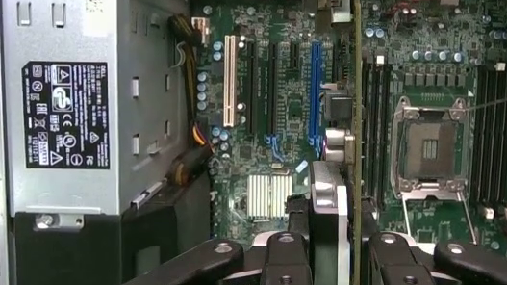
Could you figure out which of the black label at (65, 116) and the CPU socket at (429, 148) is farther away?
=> CPU socket
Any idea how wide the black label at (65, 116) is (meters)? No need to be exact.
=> 0.05
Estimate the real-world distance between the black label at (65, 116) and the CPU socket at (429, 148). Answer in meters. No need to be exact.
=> 0.31
